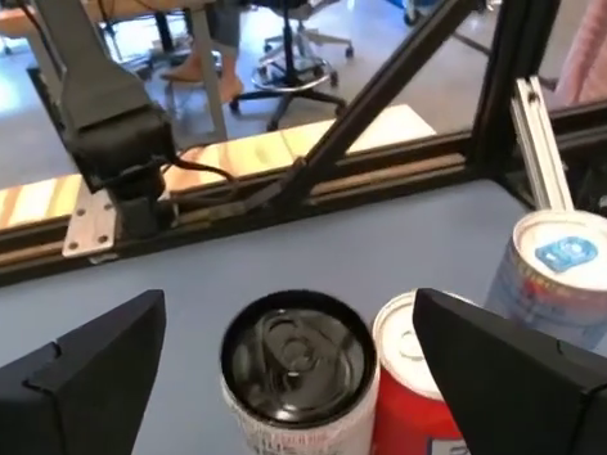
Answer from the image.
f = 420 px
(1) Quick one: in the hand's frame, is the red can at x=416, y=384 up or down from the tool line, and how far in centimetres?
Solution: down by 5.4 centimetres
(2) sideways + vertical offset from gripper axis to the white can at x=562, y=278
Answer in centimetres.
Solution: right by 12.2 centimetres, down by 2.1 centimetres
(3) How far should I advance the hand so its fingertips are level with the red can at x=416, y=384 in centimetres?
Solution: about 3.5 centimetres
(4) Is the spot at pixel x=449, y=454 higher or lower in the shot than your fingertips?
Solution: lower
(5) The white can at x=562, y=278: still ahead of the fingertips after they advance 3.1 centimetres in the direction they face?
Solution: yes
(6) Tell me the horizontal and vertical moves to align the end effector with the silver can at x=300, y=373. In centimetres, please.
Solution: right by 0.6 centimetres, down by 3.4 centimetres
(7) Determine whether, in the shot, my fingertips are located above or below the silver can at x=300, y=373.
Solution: above
